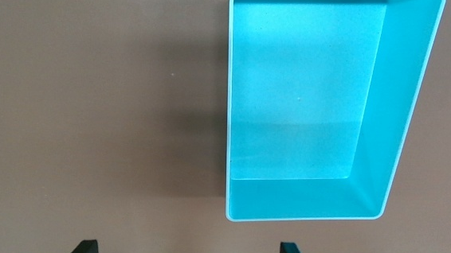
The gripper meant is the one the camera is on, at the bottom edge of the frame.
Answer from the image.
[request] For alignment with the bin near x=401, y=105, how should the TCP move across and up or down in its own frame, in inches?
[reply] 10.5 in to the right, then 2.9 in up
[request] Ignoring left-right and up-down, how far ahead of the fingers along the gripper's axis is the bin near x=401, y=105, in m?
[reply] 0.253 m
